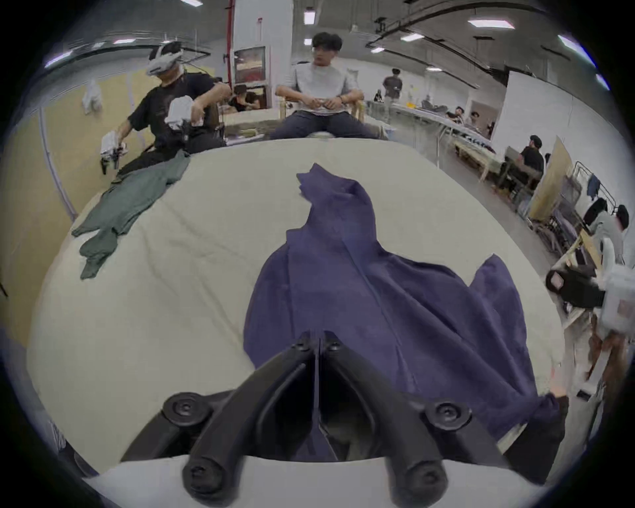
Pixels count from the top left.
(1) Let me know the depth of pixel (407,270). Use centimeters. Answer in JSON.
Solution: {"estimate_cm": 27.6}
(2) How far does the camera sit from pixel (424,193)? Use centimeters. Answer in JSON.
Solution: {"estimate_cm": 49.2}
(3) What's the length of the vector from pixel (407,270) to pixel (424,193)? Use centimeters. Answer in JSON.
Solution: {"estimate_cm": 35.2}
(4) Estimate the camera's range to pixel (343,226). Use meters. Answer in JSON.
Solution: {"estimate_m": 0.345}
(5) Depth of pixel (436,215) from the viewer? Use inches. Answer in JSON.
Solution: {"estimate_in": 16.5}
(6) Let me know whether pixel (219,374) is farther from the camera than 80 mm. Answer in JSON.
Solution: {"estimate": true}
